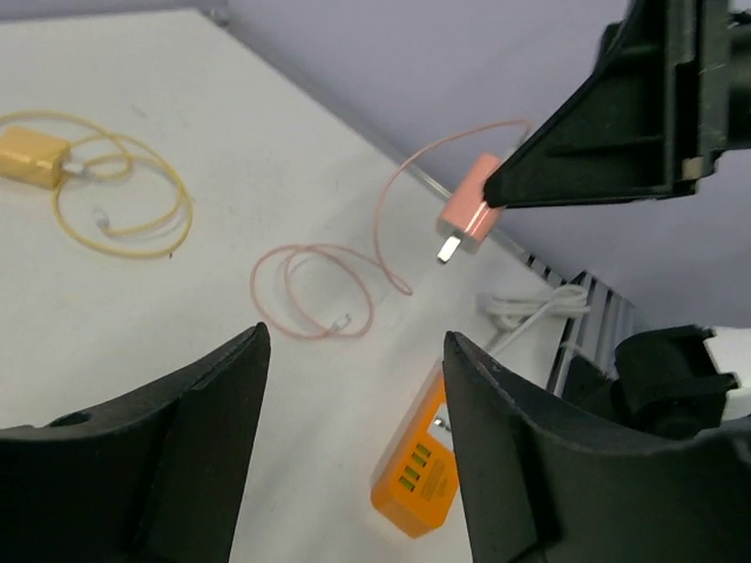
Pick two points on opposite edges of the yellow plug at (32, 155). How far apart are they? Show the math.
True span ≈ 4.4 cm
Edge pixels: (25, 182), (38, 132)
Apparent span = √((38 - 25)² + (182 - 132)²) = 52 px
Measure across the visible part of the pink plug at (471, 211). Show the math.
True span ≈ 2.7 cm
Edge pixels: (450, 199), (493, 225)
Apparent span = √((493 - 450)² + (225 - 199)²) = 50 px
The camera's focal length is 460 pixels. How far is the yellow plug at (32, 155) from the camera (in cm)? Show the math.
Depth = focal length · true span / apparent span = 460 · 4.4 / 52 = 38.9 cm
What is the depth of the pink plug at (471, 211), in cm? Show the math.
Depth = focal length · true span / apparent span = 460 · 2.7 / 50 = 24.8 cm
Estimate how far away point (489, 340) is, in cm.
51.0
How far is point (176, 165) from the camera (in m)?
0.467
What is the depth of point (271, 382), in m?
0.366
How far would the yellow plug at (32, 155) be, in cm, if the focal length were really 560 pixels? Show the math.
Depth = focal length · true span / apparent span = 560 · 4.4 / 52 = 47.4 cm
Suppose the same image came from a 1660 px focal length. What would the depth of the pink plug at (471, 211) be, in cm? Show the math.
Depth = focal length · true span / apparent span = 1660 · 2.7 / 50 = 89.6 cm
